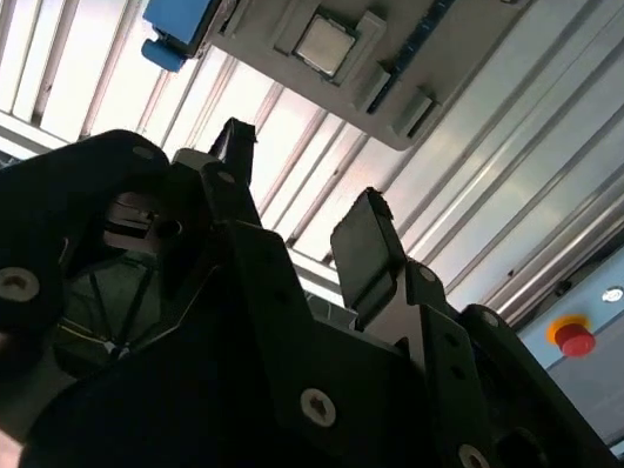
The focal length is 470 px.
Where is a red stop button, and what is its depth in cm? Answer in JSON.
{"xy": [575, 340], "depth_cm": 39.8}
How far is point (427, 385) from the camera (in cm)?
7.9
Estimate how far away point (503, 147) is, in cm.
37.5
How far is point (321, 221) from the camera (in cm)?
41.8
